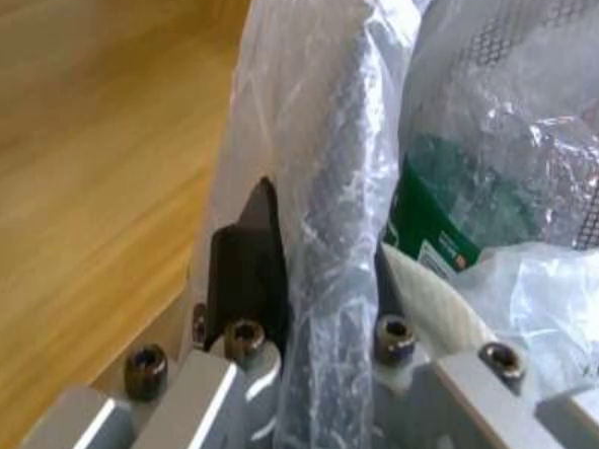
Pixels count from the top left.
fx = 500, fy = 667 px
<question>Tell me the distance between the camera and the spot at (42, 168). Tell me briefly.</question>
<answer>Roughly 0.395 m.</answer>
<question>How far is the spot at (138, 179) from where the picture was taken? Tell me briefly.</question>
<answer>That's 0.428 m.</answer>
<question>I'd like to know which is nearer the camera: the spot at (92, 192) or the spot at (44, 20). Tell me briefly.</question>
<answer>The spot at (92, 192), I think.</answer>
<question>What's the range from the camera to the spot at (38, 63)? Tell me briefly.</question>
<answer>Somewhere near 0.457 m.</answer>
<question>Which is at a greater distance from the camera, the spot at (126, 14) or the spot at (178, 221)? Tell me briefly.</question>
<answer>The spot at (126, 14), I'd say.</answer>
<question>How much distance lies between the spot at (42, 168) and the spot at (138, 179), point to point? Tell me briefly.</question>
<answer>I get 0.081 m.</answer>
